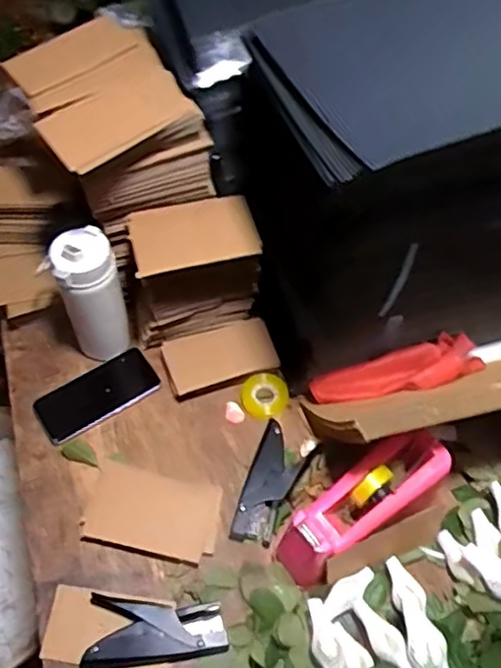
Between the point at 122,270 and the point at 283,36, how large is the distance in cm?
37.1

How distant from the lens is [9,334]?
0.861 metres

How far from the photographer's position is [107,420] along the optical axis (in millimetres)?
783

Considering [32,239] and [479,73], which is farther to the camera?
[32,239]

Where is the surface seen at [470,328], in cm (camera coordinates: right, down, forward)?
(27.2, -0.5, 79.5)

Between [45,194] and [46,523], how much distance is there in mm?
439

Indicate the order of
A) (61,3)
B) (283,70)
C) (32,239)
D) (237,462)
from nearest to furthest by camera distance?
(283,70), (237,462), (32,239), (61,3)

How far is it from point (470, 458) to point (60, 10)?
1080 millimetres

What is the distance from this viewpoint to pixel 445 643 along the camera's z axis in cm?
60.3

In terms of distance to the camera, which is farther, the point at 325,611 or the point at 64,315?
the point at 64,315

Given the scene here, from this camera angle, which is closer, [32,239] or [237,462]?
[237,462]

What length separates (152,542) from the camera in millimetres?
690

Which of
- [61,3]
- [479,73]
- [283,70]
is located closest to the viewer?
[283,70]

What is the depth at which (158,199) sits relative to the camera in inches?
29.48

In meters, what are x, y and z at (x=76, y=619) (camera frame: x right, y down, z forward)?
(-0.191, 0.314, 0.651)

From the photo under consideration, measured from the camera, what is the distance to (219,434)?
790 millimetres

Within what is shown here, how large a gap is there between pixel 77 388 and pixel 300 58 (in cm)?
47.4

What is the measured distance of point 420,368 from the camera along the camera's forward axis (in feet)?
2.461

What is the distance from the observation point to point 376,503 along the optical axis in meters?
0.648

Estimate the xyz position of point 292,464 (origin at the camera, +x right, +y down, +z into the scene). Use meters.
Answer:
(0.051, 0.158, 0.744)

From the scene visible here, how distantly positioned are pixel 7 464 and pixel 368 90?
1059mm

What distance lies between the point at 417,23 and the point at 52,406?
1.928 feet

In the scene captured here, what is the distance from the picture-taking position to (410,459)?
2.191ft
